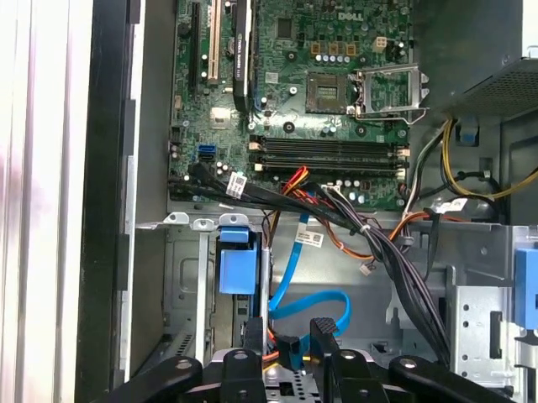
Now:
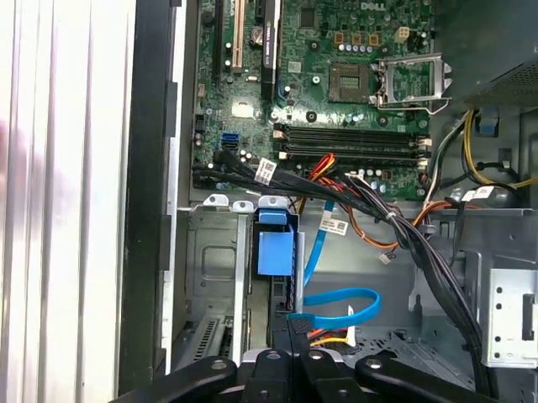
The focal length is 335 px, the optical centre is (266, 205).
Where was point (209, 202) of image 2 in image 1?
[170, 220]
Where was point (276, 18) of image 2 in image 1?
[248, 30]
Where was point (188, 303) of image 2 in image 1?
[167, 316]
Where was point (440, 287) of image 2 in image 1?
[410, 302]
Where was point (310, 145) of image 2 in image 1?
[287, 156]
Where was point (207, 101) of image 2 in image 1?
[183, 112]
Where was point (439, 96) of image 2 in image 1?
[416, 106]
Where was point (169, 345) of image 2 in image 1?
[127, 366]
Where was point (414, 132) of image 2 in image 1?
[392, 142]
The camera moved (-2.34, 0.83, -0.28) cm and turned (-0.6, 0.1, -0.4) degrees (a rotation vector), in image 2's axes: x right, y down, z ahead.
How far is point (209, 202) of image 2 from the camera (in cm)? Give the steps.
Match in image 1: (170, 220)
Lens distortion: small
With the camera's turn undone = (170, 220) rotated by (0.6, -0.1, 0.4) degrees = (169, 216)
Shift in x = 169 - 209 = -40 px
Pixels from centre = 169 - 266 = -97 px
Depth = (focal length × move right - pixels from centre × move ahead) / shift = (335 × (-2.34) - (-97) × (-0.28)) / (-40) = (-783.9 - 27.16) / (-40) = -811.06 / (-40) = 20.3 cm
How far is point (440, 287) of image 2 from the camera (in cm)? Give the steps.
Match in image 1: (410, 302)
Lens distortion: small
With the camera's turn undone = (410, 302) rotated by (0.6, -0.1, 0.4) degrees = (408, 299)
Shift in x = 408 - 440 = -32 px
Pixels from centre = 408 - 266 = 142 px
Depth = (focal length × move right - pixels from centre × move ahead) / shift = (335 × (-2.34) - 142 × (-0.28)) / (-32) = (-783.9 - (-39.76)) / (-32) = -744.14 / (-32) = 23.3 cm
